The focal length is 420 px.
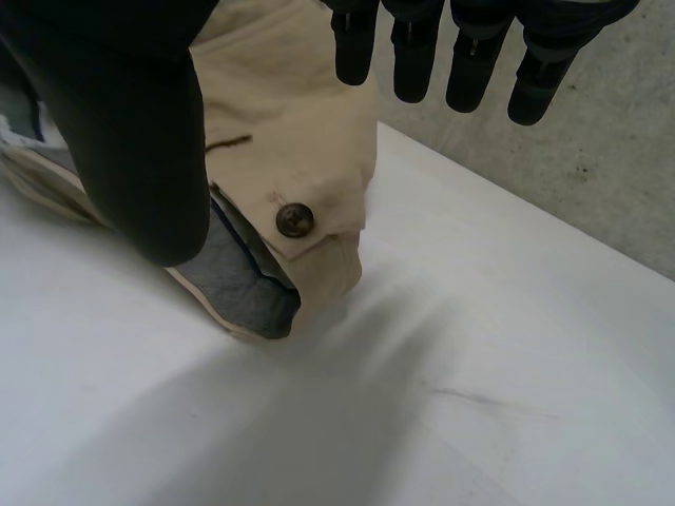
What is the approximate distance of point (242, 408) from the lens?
16.6 centimetres

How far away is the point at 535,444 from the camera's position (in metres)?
0.21

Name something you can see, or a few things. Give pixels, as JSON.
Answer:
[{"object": "dark button", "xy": [294, 219]}]

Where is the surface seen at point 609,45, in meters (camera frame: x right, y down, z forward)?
(0.365, -0.270, 0.545)

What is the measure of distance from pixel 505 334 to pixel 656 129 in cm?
45.4

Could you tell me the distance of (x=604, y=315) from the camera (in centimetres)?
37.1

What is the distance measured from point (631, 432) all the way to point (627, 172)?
1.489 feet

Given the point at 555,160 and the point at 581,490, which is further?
the point at 555,160

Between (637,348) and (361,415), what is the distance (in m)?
0.28

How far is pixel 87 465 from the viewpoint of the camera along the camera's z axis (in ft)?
0.43

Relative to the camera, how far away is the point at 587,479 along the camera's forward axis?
0.20 metres

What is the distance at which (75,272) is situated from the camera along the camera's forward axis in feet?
0.63

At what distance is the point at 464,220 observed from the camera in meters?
0.45

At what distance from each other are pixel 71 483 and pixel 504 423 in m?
0.19

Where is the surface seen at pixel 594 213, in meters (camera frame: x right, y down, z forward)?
(0.381, -0.053, 0.603)

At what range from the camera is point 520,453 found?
19.8cm

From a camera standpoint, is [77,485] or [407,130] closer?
[77,485]

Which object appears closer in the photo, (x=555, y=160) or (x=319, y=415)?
(x=319, y=415)
